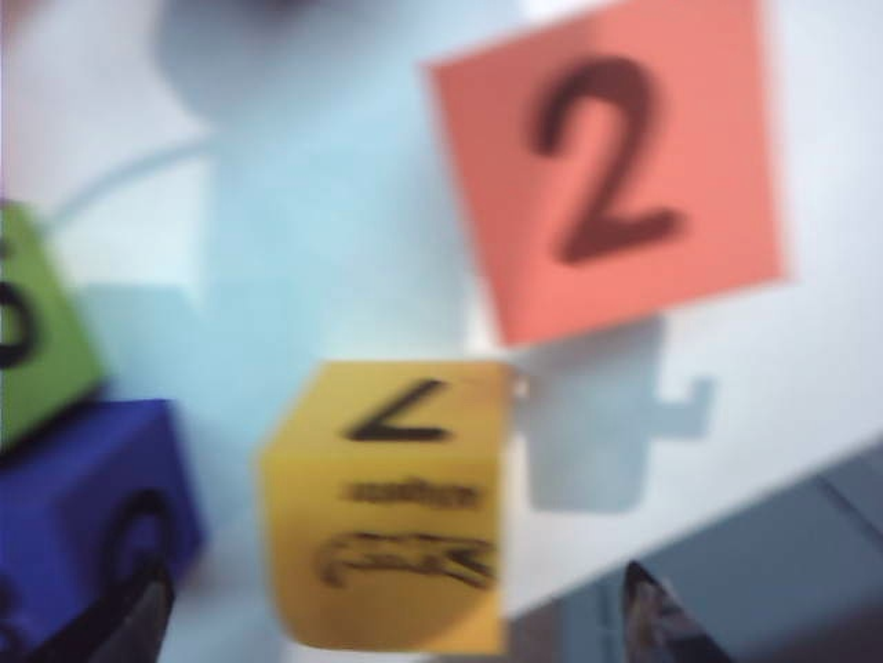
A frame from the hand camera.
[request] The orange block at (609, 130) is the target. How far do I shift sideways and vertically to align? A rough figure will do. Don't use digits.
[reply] right: one inch; up: two inches
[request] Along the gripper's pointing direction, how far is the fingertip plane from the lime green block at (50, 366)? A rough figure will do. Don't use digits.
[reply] three inches
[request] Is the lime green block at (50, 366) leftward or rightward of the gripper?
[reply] left
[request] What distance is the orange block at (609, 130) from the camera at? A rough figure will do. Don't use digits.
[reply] four inches
